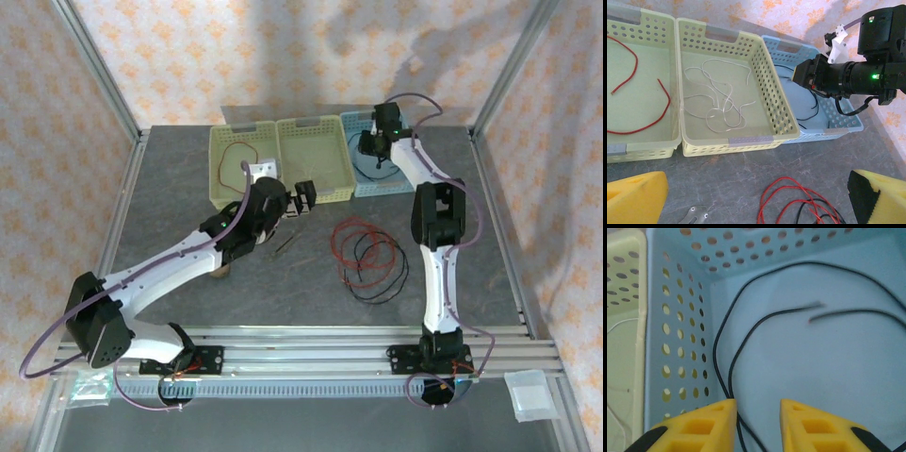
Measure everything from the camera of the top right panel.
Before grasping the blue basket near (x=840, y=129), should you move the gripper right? Yep.
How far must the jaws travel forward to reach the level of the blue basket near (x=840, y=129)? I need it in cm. 28.2 cm.
